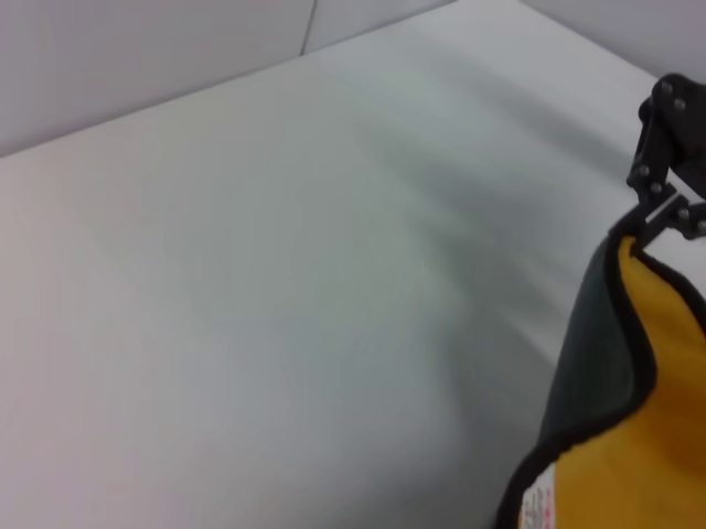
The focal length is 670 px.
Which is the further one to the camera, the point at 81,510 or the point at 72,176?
the point at 72,176

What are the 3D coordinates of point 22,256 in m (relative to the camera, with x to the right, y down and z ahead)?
(-0.151, -0.005, 0.318)

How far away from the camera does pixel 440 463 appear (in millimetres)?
300

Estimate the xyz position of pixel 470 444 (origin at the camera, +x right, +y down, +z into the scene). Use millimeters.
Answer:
(57, 82, 311)

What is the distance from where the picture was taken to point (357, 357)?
0.327m

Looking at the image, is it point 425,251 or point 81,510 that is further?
point 425,251

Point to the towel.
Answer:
(651, 375)

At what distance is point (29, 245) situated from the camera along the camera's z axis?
0.322 meters

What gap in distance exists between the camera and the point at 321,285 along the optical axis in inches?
13.95

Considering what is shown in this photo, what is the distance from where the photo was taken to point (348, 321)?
34.2 cm

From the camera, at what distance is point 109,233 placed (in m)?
0.341

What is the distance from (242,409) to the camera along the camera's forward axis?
292 millimetres

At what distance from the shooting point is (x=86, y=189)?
1.175 feet

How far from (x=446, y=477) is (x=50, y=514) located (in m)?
0.159

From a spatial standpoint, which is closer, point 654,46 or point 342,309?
point 342,309

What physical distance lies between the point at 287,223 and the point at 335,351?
3.54 inches

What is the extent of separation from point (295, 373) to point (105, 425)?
0.277ft

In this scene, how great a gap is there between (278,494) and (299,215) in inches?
6.66
